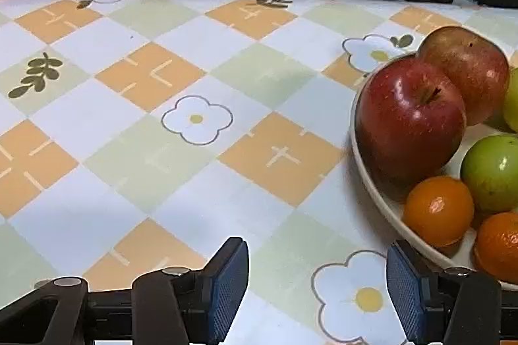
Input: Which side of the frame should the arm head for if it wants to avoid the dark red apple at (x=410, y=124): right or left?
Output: left
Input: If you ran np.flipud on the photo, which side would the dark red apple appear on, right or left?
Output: right
